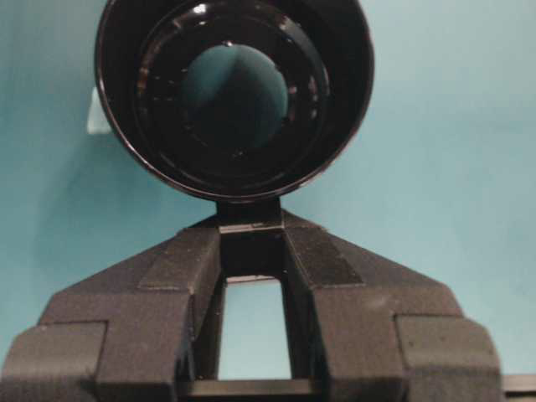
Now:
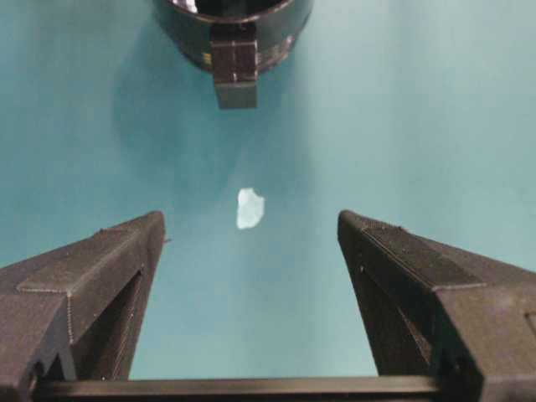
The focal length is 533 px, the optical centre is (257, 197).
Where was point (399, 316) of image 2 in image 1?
on the gripper
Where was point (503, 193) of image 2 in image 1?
[403, 132]
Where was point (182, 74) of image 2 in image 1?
out of view
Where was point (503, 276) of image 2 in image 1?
on the gripper
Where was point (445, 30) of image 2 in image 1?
out of view
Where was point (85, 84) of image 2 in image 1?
out of view
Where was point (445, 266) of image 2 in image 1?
on the gripper
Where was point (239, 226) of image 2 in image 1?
[89, 131]
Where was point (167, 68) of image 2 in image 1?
out of view
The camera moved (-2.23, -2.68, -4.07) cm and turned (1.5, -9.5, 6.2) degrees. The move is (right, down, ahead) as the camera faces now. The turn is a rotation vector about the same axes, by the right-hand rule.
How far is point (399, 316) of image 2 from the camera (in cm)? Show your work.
Match in image 1: it moves with the camera, so can't triangulate
Depth ≈ 13.4 cm
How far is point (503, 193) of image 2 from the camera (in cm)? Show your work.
Match in image 1: (403, 132)
Lens distortion: small
With the camera's turn undone = (403, 132) rotated by (-1.5, 9.5, -6.2) degrees = (495, 121)
Parallax in y = 121 - 193 = -72 px
Pixels from centre = 121 - 197 = -76 px
Depth = (focal length × move down - pixels from centre × move ahead) / parallax = (533 × (-2.68) - (-76) × (-4.07)) / (-72) = (-1428.44 - 309.32) / (-72) = -1737.76 / (-72) = 24.1 cm
